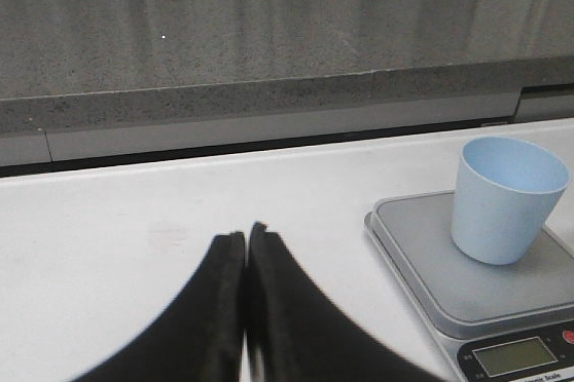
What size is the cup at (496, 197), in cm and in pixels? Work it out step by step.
Real span: about 10.0 cm
Edge pixels: (463, 252), (529, 143)
Span in pixels = sqrt((529 - 463)^2 + (252 - 143)^2) = 127 px
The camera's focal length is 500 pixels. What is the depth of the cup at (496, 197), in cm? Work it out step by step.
Distance = focal length * real span / span in pixels = 500 * 10.0 / 127 = 39.4 cm
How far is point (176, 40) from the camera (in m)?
0.662
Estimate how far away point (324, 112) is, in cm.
61.3
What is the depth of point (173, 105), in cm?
55.7
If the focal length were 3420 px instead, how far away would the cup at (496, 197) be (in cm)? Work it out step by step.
Distance = focal length * real span / span in pixels = 3420 * 10.0 / 127 = 269.3 cm
